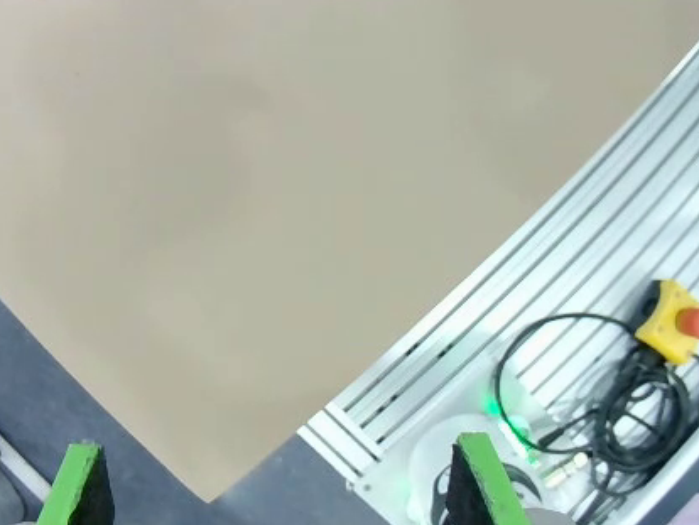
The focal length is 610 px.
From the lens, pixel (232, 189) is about 55.1 centimetres away.
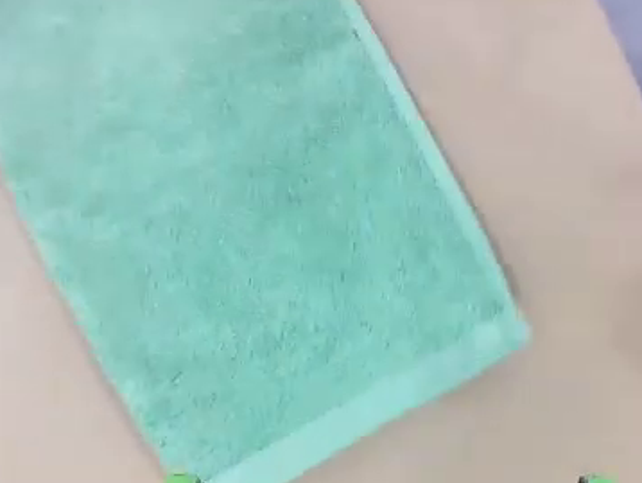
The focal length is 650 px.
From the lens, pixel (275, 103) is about 28.8 centimetres away.
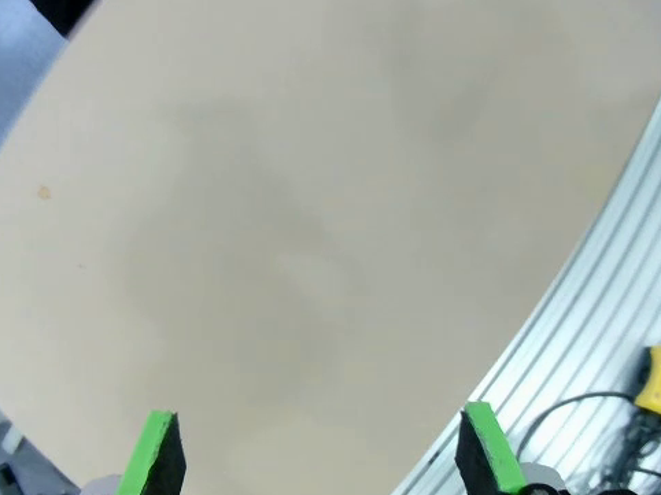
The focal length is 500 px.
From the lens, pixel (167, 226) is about 48.6 centimetres away.
